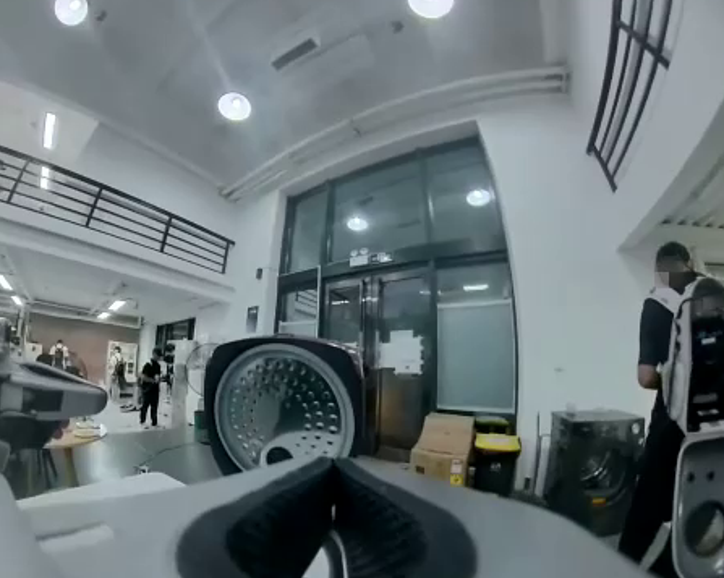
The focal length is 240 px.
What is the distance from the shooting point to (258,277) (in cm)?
402.9

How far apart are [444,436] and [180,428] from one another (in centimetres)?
415.7

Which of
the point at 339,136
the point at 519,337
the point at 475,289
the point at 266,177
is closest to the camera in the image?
the point at 519,337

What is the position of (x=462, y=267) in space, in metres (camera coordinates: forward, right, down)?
(2.958, 1.223, -0.280)

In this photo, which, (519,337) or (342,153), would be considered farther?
(342,153)

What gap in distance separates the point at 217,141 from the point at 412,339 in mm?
4569

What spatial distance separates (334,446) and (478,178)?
3.840 metres

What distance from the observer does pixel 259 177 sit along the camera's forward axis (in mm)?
4431

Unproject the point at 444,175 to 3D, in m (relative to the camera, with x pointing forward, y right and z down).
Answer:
(3.495, 1.205, -1.675)

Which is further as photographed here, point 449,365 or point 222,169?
point 222,169

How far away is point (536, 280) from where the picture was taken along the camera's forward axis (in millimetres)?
2262

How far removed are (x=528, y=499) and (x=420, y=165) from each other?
433.7 centimetres

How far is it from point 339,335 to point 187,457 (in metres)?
2.525

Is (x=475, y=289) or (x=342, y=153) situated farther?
(x=342, y=153)

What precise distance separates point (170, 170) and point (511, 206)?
535.9 cm

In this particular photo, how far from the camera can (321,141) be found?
382.0cm

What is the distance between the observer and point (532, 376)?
2.015 m

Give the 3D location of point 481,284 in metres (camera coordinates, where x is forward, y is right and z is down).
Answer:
(2.796, 1.407, -0.090)

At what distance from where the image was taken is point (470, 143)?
3.447 metres

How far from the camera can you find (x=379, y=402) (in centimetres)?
283.0

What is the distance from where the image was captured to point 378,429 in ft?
8.932

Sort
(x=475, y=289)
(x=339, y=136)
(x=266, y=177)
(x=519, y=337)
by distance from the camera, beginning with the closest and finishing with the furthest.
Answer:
(x=519, y=337)
(x=475, y=289)
(x=339, y=136)
(x=266, y=177)

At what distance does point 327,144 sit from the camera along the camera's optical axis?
389.2cm
